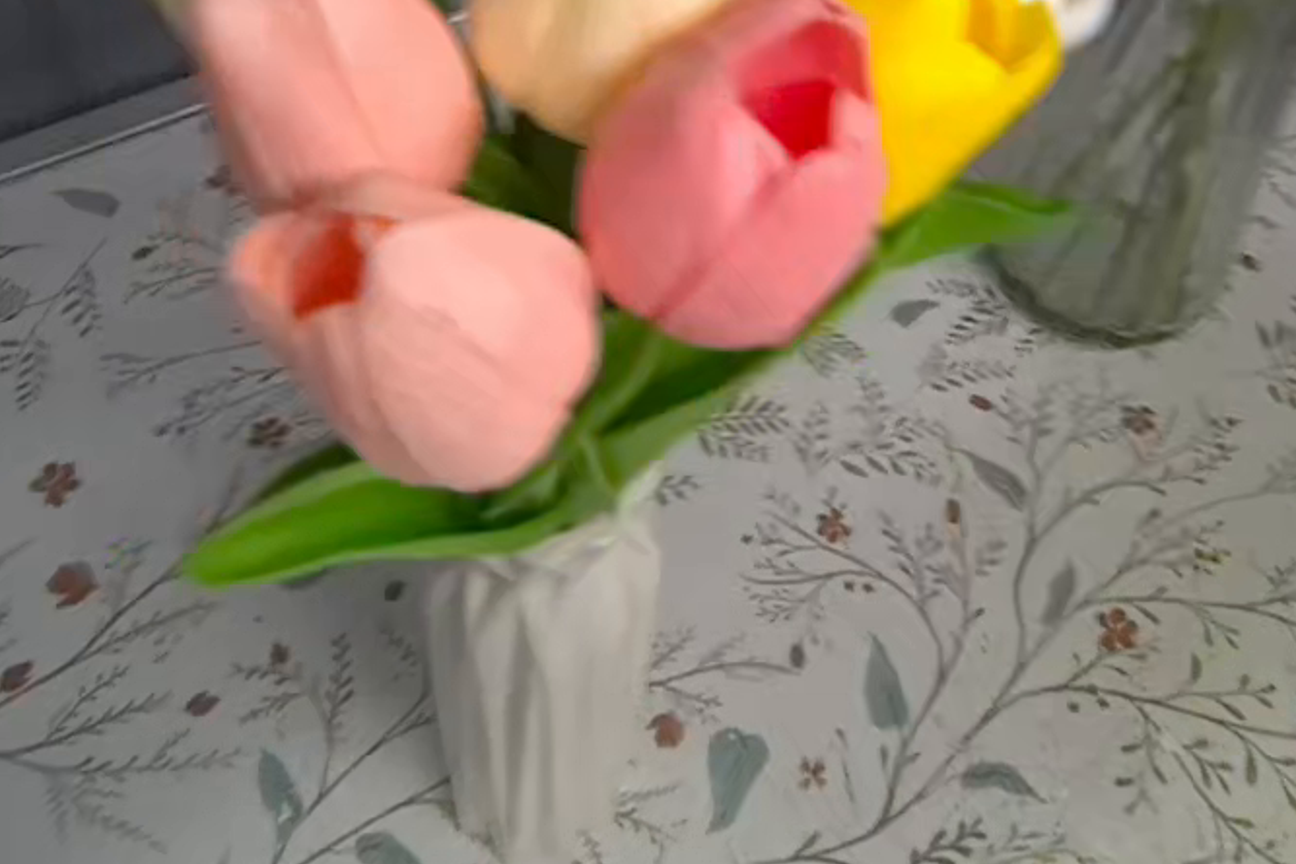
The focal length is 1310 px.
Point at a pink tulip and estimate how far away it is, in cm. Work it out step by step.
Location: (424, 303)
Opposite edges: (227, 270), (583, 389)
Size in the image = sqrt((583 - 227)**2 + (389 - 270)**2) = 375 px
True size ~ 4.3 cm
Depth = focal length * true size / size in the image = 1310 * 4.3 / 375 = 15.0 cm
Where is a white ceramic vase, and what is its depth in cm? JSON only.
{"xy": [541, 618], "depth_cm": 29.0}
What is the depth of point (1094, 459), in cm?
50.8
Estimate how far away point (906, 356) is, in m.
0.531
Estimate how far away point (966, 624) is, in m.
0.461
